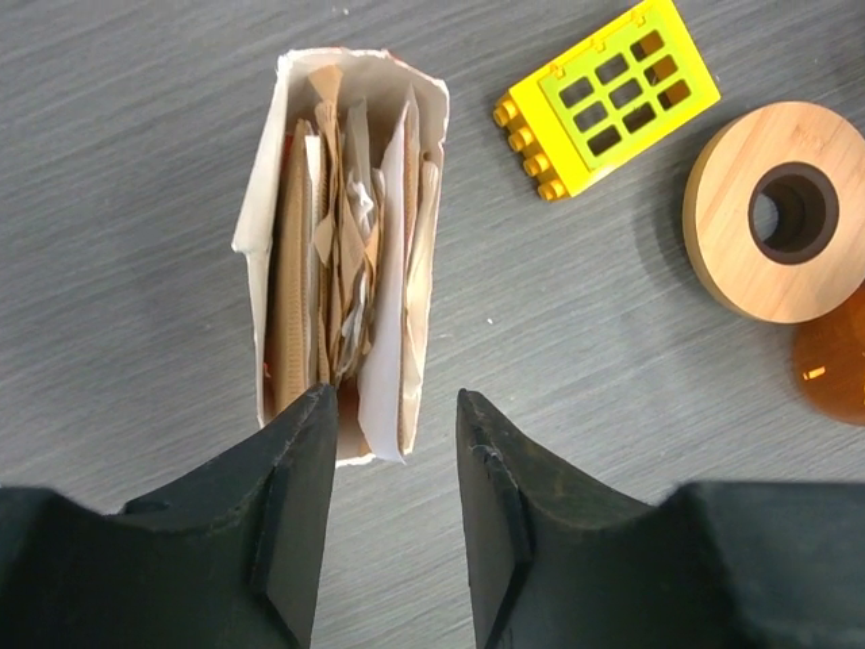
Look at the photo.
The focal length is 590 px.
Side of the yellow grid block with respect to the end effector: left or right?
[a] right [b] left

a

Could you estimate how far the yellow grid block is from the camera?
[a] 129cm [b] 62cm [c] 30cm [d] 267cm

c

